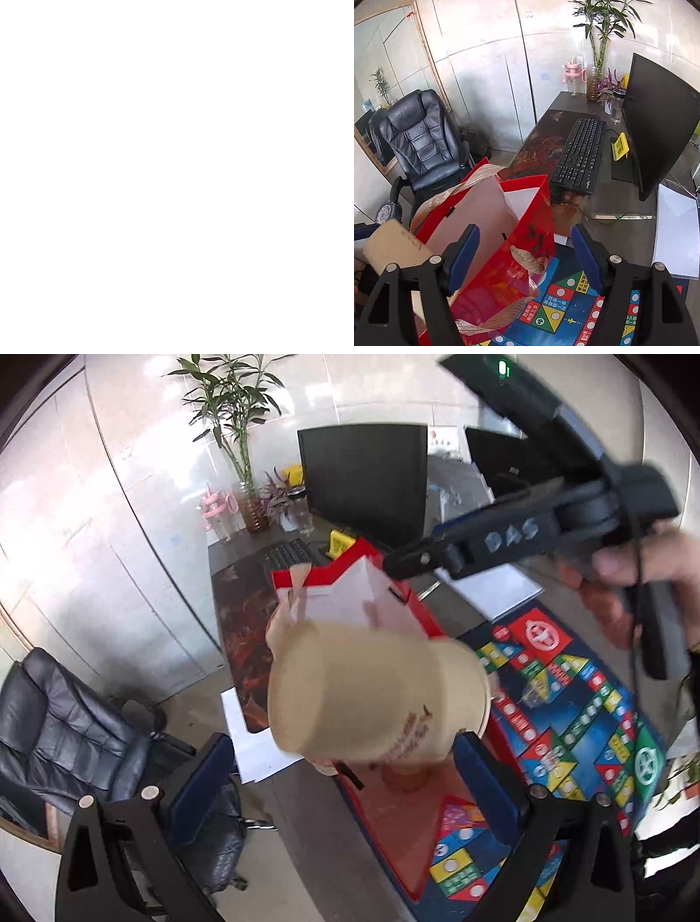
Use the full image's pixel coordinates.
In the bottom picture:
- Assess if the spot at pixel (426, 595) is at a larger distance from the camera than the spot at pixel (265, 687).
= yes
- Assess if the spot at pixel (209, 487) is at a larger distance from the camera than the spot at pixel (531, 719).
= yes
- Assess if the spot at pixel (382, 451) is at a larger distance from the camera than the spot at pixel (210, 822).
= no
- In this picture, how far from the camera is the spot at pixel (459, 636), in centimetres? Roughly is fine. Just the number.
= 51
